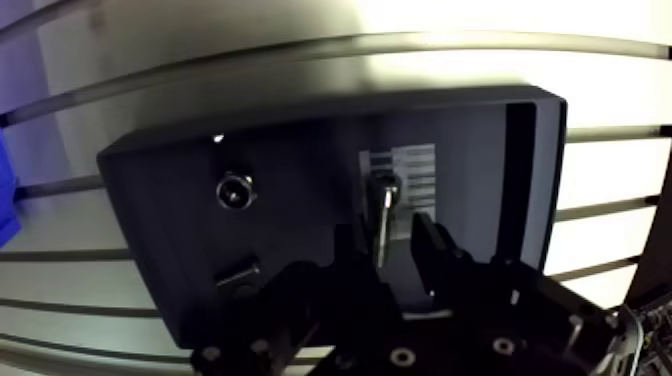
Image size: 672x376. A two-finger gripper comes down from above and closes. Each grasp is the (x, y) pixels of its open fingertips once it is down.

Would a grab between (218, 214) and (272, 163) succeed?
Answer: Yes

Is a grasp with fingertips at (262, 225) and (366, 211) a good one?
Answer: No

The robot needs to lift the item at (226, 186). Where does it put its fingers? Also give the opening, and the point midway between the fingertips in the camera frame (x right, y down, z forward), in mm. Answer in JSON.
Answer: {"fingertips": [[201, 167], [277, 204]], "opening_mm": 41, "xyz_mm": [-39, -3, 180]}

